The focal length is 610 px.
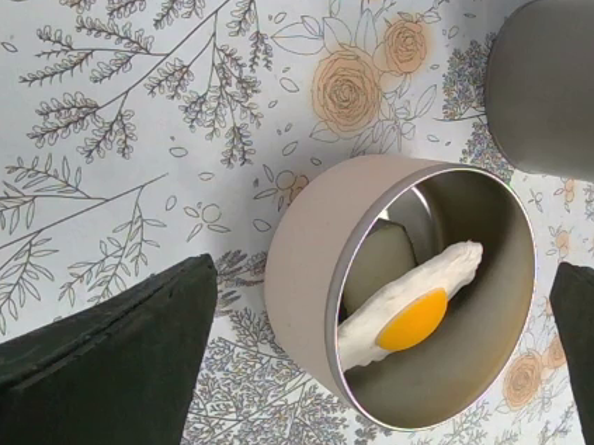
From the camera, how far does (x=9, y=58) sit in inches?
8.52

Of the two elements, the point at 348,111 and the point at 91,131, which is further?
the point at 348,111

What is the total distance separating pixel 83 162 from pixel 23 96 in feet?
0.096

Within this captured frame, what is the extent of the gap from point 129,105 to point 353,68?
102 mm

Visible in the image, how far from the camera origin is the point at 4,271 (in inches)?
9.02

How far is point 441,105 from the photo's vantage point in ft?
1.022

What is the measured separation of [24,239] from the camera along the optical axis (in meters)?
0.230

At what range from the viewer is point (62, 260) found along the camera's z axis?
23.7cm

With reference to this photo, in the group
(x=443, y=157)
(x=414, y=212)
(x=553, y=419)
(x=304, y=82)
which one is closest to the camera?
(x=304, y=82)

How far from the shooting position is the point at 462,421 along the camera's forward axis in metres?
0.368

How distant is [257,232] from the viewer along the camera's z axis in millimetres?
274

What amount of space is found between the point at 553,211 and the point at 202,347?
297 mm

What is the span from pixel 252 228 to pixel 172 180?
0.135 feet

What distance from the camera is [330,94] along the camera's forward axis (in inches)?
10.95

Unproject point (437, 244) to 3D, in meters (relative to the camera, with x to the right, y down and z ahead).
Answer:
(0.073, 0.012, 0.306)

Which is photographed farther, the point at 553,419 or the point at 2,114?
the point at 553,419

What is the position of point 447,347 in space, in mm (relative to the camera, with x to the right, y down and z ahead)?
(75, 62, 293)

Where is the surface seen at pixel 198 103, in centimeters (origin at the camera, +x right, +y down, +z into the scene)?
(-3.8, -4.8, 24.9)

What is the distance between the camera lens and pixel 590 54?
0.878 feet

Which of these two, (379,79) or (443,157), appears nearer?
(379,79)

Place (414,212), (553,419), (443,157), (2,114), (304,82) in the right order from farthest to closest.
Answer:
(553,419), (443,157), (414,212), (304,82), (2,114)

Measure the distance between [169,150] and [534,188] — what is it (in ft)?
0.748

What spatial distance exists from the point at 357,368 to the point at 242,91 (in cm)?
13.4
